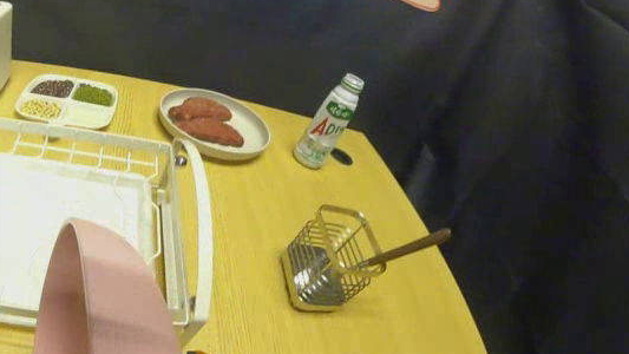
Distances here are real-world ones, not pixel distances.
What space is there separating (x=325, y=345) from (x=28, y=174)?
1.376 feet

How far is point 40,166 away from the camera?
38.1 centimetres

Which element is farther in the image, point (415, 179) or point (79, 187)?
point (415, 179)

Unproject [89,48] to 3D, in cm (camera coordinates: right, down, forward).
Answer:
(-42.9, -31.5, 65.0)

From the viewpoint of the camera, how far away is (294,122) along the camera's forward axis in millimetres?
900

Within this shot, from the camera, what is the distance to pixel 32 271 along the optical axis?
0.905 feet

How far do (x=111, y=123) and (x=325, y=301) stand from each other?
449mm

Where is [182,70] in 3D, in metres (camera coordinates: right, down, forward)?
(-0.268, -0.270, 0.774)

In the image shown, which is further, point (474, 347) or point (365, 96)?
point (365, 96)

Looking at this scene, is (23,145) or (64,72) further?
(64,72)

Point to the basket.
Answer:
(328, 261)

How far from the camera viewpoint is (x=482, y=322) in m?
0.895

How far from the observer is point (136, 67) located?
72.5 centimetres

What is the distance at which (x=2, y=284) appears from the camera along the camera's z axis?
0.247 metres

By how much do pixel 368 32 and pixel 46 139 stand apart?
2.491 feet

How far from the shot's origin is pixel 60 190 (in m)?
0.379

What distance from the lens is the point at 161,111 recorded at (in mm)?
590

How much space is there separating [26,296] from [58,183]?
186 millimetres
